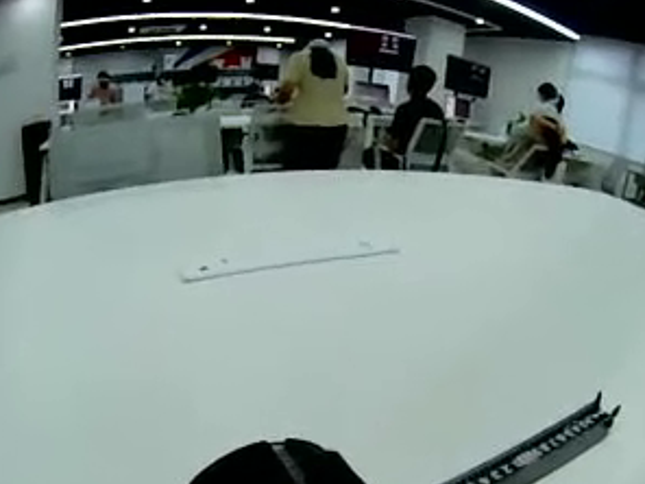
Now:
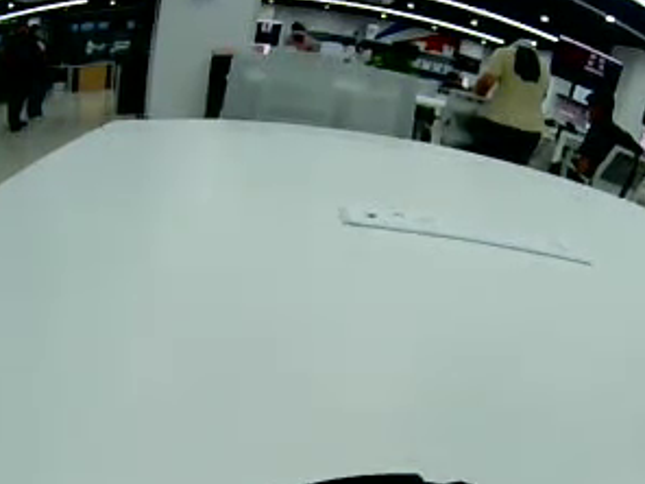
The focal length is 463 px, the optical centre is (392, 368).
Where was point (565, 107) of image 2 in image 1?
[367, 93]
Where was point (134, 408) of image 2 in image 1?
[82, 478]
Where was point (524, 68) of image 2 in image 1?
[320, 68]
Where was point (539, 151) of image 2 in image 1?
[349, 142]
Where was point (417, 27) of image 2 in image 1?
[212, 46]
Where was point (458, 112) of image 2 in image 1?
[264, 124]
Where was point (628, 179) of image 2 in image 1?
[441, 146]
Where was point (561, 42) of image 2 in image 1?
[353, 30]
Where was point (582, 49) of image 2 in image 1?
[374, 33]
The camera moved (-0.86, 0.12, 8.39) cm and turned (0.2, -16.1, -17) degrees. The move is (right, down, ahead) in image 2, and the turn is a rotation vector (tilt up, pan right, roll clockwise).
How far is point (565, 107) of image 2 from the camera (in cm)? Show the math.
In image 1: (367, 93)
Lens distortion: too large to triangulate
Estimated depth ≈ 325.2 cm
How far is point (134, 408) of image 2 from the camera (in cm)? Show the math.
In image 1: (82, 478)
Lens distortion: too large to triangulate
Estimated depth ≈ 19.3 cm
